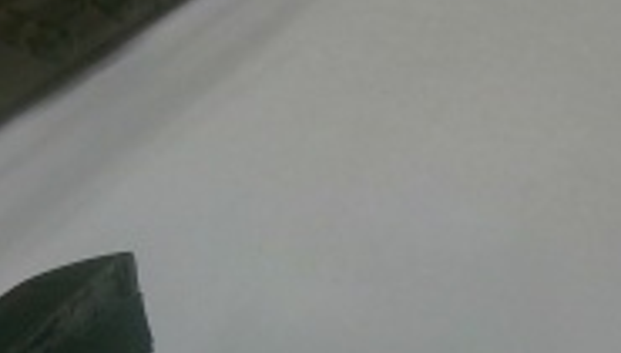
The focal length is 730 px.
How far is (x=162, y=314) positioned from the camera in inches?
6.93

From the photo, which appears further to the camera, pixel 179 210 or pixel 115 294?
pixel 179 210

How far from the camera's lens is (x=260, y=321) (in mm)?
173

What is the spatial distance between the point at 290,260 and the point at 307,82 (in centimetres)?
7.5

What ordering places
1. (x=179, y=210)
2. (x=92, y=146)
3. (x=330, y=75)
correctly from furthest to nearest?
(x=330, y=75) > (x=92, y=146) > (x=179, y=210)

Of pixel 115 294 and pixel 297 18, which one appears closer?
pixel 115 294

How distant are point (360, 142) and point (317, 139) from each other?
0.042 feet

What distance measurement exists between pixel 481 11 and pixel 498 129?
0.221ft

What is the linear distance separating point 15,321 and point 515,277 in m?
0.130

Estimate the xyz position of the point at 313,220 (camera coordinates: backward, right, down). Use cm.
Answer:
(-19.6, 0.2, 1.2)

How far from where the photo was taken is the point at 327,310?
0.174m

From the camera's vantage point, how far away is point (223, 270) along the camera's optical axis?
7.27 inches

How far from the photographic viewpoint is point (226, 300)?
17.8cm

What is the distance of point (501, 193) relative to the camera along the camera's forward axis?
200 millimetres

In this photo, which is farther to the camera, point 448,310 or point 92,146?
point 92,146

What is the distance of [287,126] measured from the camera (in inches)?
8.85

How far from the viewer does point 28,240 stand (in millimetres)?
195

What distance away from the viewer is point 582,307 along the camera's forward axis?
0.557 feet

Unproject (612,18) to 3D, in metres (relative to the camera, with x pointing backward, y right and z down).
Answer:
(-0.264, 0.113, -0.060)

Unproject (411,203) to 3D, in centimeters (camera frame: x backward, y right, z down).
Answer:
(-19.8, 2.8, 0.7)

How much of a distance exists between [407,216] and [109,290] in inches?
4.74

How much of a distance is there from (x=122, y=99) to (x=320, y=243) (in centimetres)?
8.5

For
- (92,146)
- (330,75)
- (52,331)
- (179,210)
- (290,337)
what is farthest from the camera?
(330,75)
